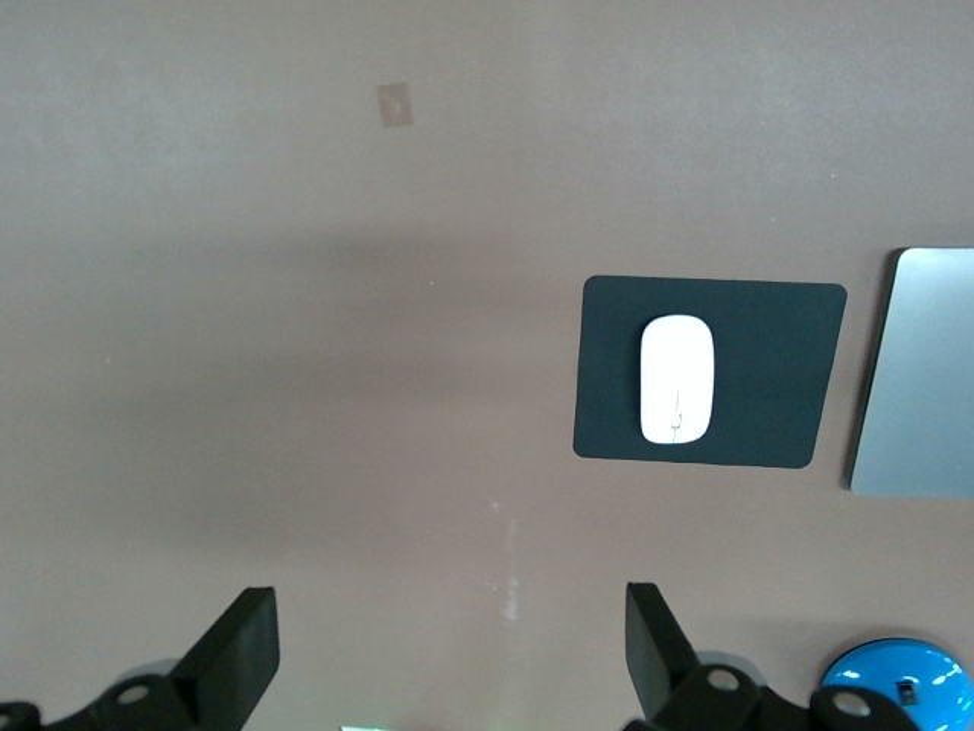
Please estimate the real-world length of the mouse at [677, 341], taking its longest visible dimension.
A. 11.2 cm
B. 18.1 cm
A. 11.2 cm
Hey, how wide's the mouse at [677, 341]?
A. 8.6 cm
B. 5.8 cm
B. 5.8 cm
